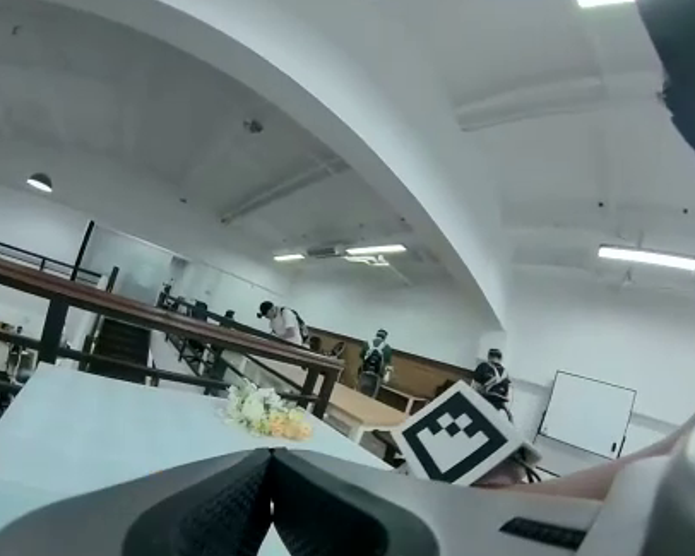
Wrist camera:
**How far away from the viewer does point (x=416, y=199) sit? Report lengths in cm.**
approximately 178.0 cm

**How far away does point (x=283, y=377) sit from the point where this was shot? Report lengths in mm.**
approximately 1593 mm

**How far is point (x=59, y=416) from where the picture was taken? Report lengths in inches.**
approximately 9.4 in

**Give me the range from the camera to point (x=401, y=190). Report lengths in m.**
approximately 1.733 m

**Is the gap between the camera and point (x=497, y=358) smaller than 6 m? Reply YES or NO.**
YES

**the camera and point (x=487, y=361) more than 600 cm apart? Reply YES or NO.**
NO

